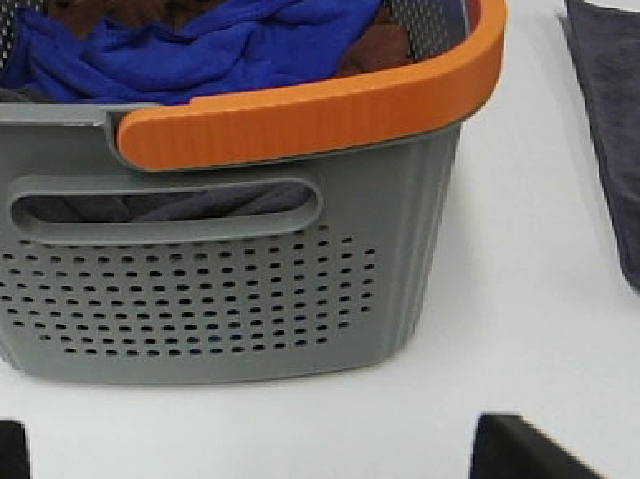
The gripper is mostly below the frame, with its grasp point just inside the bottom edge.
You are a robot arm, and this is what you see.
| the basket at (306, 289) lateral displacement from the fingertips | 0.030 meters to the right |
| fingertip approach distance the basket | 0.232 meters |
